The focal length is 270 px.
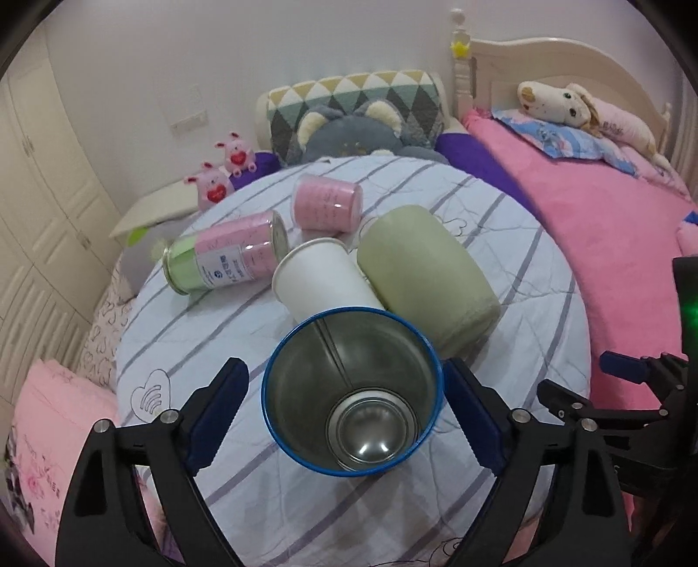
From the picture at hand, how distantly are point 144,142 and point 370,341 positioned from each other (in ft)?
5.659

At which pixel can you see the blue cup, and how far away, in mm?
[352, 393], 139 mm

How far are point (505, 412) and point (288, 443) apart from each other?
76 millimetres

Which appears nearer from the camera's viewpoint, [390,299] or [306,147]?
[390,299]

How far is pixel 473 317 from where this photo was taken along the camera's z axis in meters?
0.151

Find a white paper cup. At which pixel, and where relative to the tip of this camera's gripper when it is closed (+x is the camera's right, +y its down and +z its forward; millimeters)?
(319, 279), offset (-16, -39, 58)

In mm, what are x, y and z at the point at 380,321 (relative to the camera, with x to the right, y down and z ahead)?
(15, 14, 108)

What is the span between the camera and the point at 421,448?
15.5cm

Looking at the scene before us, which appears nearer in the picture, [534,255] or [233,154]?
[534,255]

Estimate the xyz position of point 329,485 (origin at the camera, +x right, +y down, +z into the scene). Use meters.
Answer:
(-0.009, 0.136, 0.148)

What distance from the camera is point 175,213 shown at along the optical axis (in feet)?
3.362

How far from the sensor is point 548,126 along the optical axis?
0.642m

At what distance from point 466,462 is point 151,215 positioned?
151.5 cm

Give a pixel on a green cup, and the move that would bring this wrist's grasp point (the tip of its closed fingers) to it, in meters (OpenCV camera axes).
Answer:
[423,271], offset (0.054, -0.045, 0.041)

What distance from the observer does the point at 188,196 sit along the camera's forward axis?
3.588ft

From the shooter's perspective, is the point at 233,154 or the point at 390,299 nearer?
the point at 390,299

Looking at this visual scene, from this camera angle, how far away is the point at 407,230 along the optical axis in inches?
7.38

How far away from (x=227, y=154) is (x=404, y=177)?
719mm

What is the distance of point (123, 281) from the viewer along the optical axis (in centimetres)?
95.7

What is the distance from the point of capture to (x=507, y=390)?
162 mm

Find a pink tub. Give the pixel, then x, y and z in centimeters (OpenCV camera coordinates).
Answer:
(327,207), at (-1.6, -8.3, 27.6)
